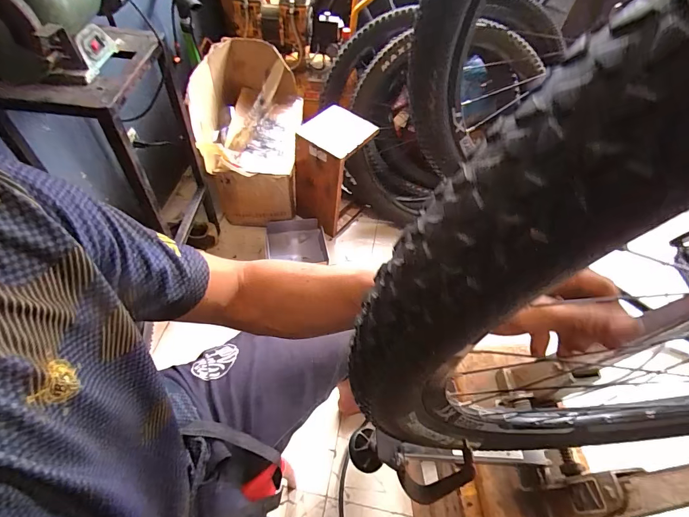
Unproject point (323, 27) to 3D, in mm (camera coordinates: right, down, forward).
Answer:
(-78, -839, 1345)

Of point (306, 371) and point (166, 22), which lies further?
point (166, 22)

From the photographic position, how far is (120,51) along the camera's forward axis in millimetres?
749

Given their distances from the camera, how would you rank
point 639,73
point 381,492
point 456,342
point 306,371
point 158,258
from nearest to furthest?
point 639,73
point 456,342
point 158,258
point 306,371
point 381,492

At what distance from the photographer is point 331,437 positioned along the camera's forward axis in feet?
3.295

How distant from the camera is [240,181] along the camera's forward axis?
4.014 ft

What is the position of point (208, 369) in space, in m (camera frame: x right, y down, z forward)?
(-0.205, 0.166, 0.557)

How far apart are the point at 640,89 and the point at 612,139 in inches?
0.43

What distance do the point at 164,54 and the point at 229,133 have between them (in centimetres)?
42.0

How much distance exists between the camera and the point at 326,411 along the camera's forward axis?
102.3cm

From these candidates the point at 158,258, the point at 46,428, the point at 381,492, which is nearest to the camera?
the point at 46,428

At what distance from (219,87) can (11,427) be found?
1.334m

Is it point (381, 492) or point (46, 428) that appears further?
point (381, 492)

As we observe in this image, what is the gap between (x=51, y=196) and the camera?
24.4 centimetres

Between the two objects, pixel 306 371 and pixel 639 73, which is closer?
pixel 639 73

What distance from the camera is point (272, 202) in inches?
50.96

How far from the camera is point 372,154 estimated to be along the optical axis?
1.429m

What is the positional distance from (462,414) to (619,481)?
9.77 inches

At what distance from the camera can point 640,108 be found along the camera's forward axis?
0.082m

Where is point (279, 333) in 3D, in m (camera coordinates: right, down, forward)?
(-0.071, 0.081, 0.403)

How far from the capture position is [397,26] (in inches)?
47.23

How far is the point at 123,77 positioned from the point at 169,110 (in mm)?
279

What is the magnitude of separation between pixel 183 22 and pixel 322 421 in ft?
4.154
